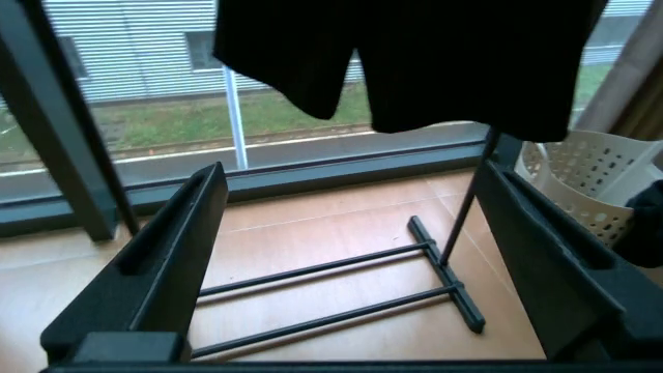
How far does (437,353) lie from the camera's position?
88.5 centimetres

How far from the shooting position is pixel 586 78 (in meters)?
1.345

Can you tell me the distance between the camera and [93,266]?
1.064 metres

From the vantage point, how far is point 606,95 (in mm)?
1199

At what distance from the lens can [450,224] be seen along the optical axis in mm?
1248

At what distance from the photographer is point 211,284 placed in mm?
1010

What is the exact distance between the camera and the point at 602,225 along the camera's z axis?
91.1cm
